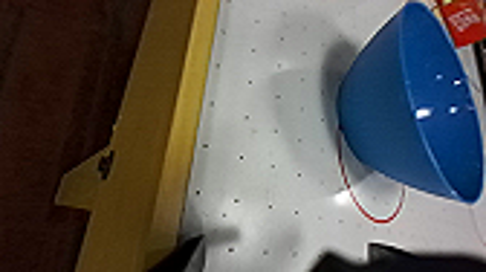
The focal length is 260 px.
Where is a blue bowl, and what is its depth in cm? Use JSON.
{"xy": [409, 122], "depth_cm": 15.6}
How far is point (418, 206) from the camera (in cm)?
29.0
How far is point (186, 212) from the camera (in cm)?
13.0
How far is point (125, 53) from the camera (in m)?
0.932
